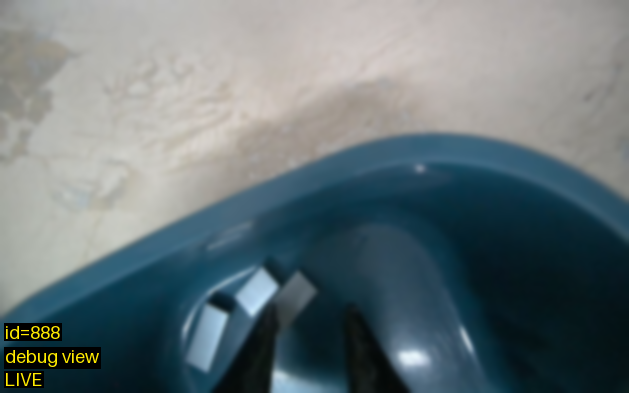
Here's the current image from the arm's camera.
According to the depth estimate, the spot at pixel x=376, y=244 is 3.9 in from the camera.
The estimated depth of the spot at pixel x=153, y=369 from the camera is 3.9 in.
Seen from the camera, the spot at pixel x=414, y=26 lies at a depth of 4.4 in.
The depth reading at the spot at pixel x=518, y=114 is 4.1 in.
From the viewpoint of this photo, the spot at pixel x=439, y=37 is 4.3 in away.
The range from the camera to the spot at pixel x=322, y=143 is 4.4 in.
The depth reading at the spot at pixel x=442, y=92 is 4.3 in.
